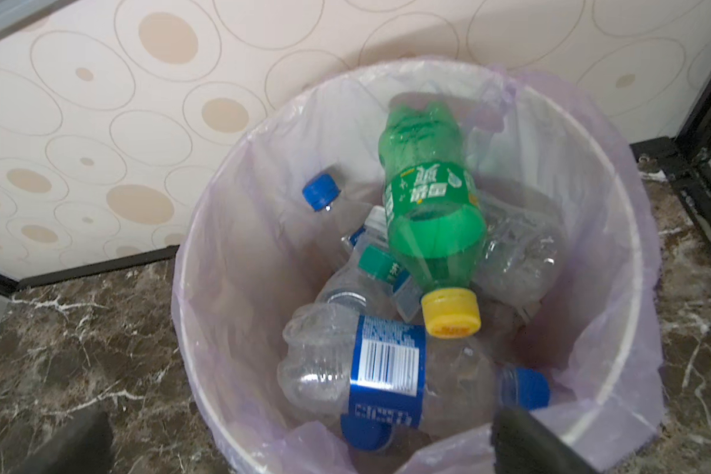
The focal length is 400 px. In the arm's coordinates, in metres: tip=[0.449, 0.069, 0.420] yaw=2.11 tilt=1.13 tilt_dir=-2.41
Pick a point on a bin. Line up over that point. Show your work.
Bin: pixel (547, 152)
Spot straight below the gripper: (390, 465)
Gap right in the picture ≈ 0.118 m
Gap up in the picture ≈ 0.157 m
Picture right, in the arm's axes = (cos(yaw), sin(yaw)) = (cos(2.11), sin(2.11)) = (-0.513, 0.858)
Picture up, in the arm's axes = (-sin(yaw), cos(yaw)) = (-0.858, -0.513)
Move = gap right · picture right + gap up · picture up = 0.118 · (-0.513, 0.858) + 0.157 · (-0.858, -0.513) = (-0.195, 0.021) m
New position = tip + move = (0.449, 0.069) + (-0.195, 0.021) = (0.254, 0.090) m
Distance to move = √((-0.195)² + 0.021²) = 0.196 m
Lined up before the move (within 0.02 m)? 0.196 ≥ 0.02, so no
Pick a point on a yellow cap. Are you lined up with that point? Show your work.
Yellow cap: pixel (449, 306)
Spot straight below the gripper: (390, 465)
Gap right in the picture ≈ 0.040 m
Gap up in the picture ≈ 0.069 m
Picture right, in the arm's axes = (cos(yaw), sin(yaw)) = (cos(2.11), sin(2.11)) = (-0.513, 0.858)
Picture up, in the arm's axes = (-sin(yaw), cos(yaw)) = (-0.858, -0.513)
Move = gap right · picture right + gap up · picture up = 0.040 · (-0.513, 0.858) + 0.069 · (-0.858, -0.513) = (-0.080, -0.001) m
New position = tip + move = (0.449, 0.069) + (-0.080, -0.001) = (0.369, 0.068) m
Distance to move = √((-0.080)² + (-0.001)²) = 0.080 m
Lined up (within 0.02 m)? 0.080 ≥ 0.02, so no
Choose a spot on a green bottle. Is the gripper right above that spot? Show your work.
Green bottle: pixel (437, 226)
Spot straight below the gripper: (390, 465)
Gap right in the picture ≈ 0.044 m
Gap up in the picture ≈ 0.114 m
Picture right, in the arm's axes = (cos(yaw), sin(yaw)) = (cos(2.11), sin(2.11)) = (-0.513, 0.858)
Picture up, in the arm's axes = (-sin(yaw), cos(yaw)) = (-0.858, -0.513)
Move = gap right · picture right + gap up · picture up = 0.044 · (-0.513, 0.858) + 0.114 · (-0.858, -0.513) = (-0.120, -0.021) m
New position = tip + move = (0.449, 0.069) + (-0.120, -0.021) = (0.329, 0.048) m
Distance to move = √((-0.120)² + (-0.021)²) = 0.122 m
Lined up (within 0.02 m)? 0.122 ≥ 0.02, so no
